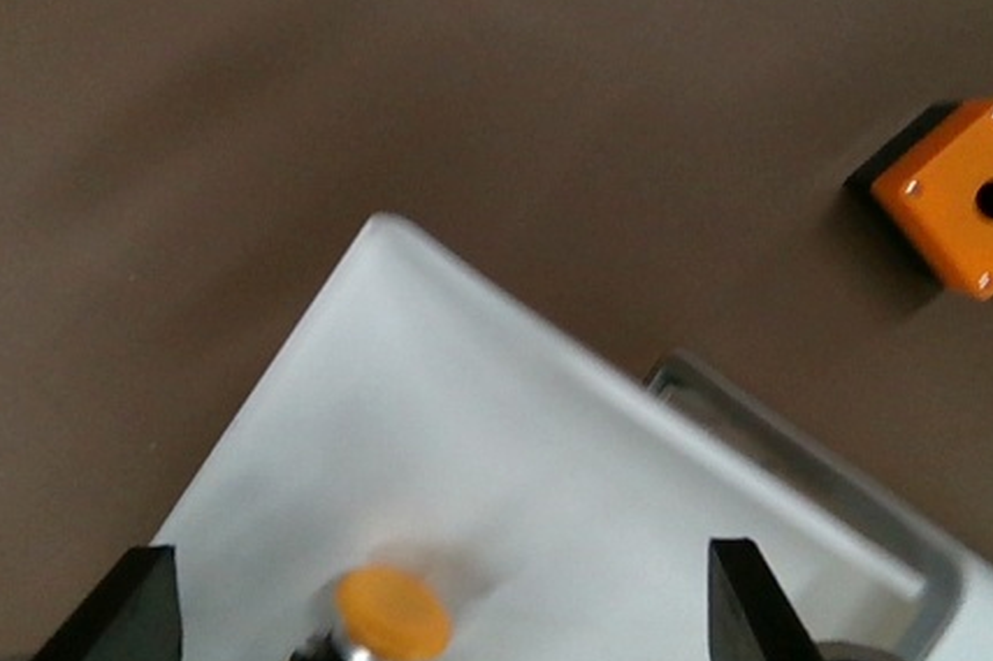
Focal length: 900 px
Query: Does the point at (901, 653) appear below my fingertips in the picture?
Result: yes
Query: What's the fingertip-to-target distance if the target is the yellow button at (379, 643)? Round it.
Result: roughly 15 centimetres
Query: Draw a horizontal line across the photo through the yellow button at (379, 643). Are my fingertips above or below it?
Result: above
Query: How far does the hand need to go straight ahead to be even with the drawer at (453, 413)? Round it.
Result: roughly 12 centimetres
